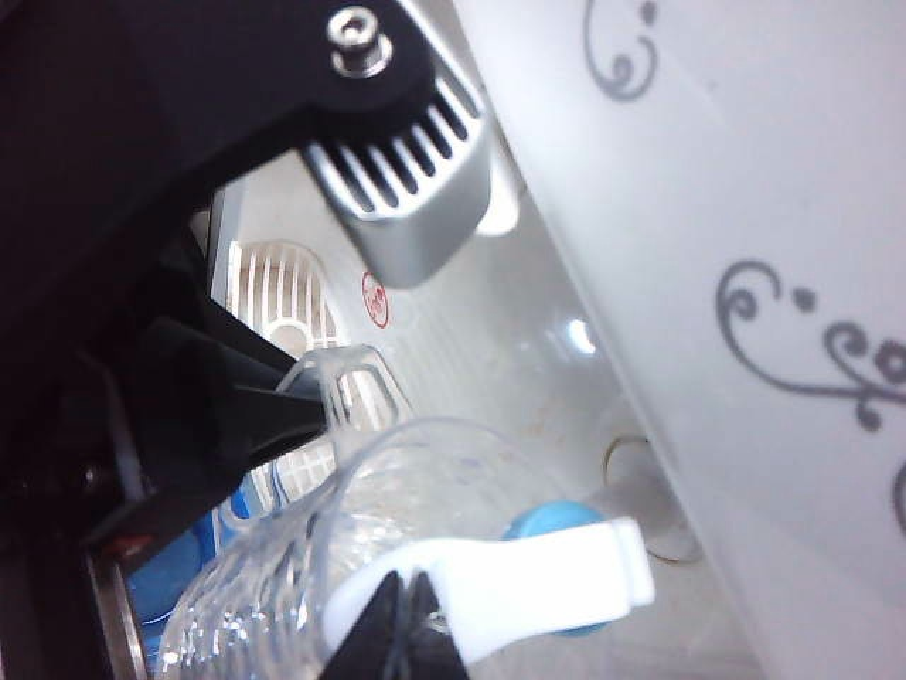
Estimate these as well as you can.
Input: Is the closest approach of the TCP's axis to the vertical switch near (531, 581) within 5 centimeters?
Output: yes
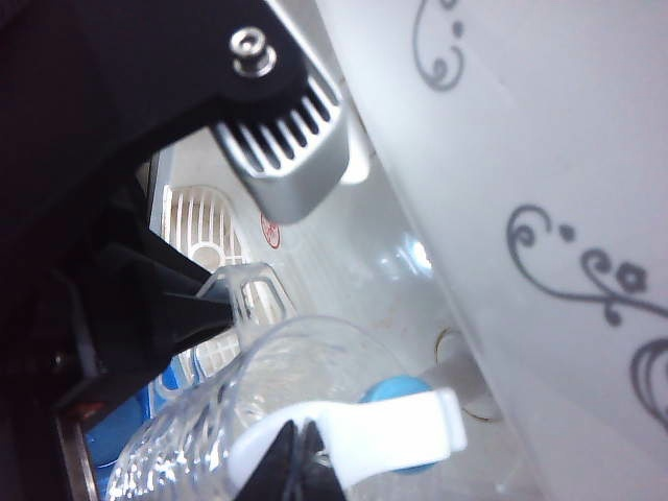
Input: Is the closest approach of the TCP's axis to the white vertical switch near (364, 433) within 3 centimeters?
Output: yes
